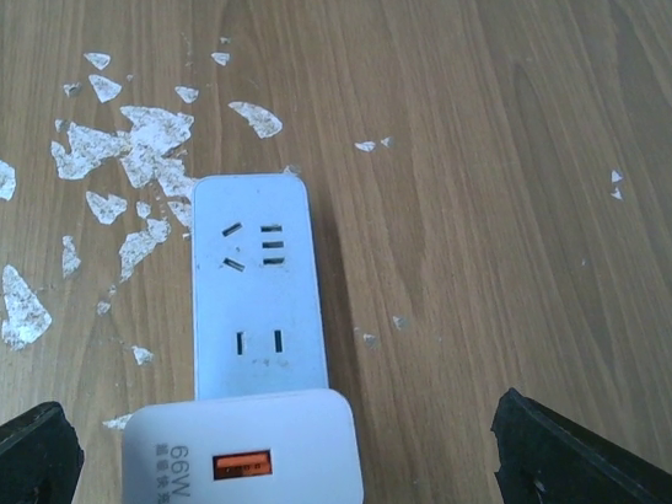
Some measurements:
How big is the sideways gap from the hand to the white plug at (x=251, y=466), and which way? 0.008 m to the left
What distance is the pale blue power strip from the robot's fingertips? 0.073 m
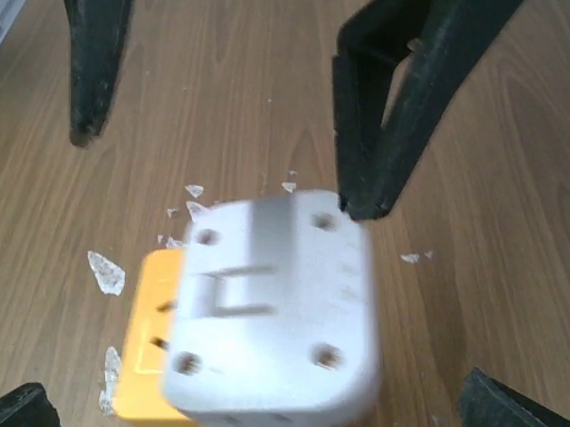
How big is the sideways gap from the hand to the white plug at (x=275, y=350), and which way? 0.004 m to the right
